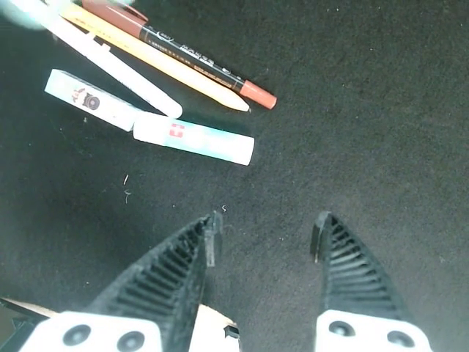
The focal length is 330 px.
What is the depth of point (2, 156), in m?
0.24
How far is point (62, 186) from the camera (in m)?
0.25
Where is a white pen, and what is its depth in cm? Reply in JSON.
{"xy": [82, 42], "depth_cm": 22.4}
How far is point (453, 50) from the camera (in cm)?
24.7
